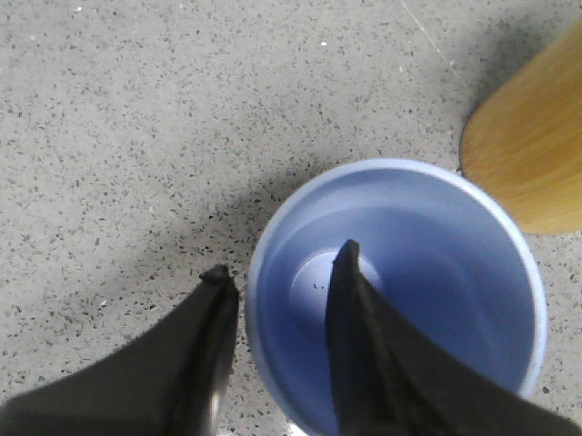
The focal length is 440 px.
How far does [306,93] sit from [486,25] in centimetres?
11.2

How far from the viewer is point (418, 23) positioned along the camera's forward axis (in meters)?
0.254

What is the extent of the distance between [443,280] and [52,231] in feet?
0.592

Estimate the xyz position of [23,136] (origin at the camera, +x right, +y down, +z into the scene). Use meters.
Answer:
(-0.136, -0.031, 0.228)

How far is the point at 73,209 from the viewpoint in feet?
0.725

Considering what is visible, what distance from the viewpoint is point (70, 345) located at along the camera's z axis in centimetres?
20.7

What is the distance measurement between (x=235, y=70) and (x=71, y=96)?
86 mm

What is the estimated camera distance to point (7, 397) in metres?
0.201

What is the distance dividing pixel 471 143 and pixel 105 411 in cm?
21.0

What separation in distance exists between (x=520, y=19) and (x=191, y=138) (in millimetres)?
199

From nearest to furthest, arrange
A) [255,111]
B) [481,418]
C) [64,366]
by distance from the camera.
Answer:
[481,418], [64,366], [255,111]

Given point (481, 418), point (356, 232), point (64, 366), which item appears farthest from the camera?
point (64, 366)

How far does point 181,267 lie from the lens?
8.56 inches

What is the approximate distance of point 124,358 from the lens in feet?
0.242

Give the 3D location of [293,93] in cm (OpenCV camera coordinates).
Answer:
(0.1, -5.7, 24.1)

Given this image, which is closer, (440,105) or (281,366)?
(281,366)

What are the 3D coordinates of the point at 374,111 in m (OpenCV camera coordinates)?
(0.044, -0.047, 0.241)

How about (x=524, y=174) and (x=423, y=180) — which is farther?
(x=524, y=174)

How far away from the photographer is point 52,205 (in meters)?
0.221

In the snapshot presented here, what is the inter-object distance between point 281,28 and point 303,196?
160mm

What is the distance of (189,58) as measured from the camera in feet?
0.796

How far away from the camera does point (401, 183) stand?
5.17 inches
